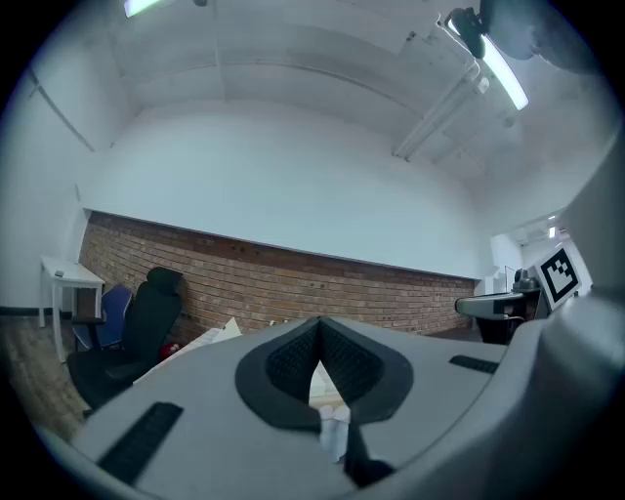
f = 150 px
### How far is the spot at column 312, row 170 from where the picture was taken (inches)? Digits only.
46.1

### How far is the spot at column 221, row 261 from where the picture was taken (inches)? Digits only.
39.6

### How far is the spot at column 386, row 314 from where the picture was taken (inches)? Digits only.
46.9

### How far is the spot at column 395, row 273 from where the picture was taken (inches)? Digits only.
51.2

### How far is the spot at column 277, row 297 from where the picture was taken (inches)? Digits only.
41.1

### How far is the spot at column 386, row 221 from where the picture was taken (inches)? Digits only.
48.6

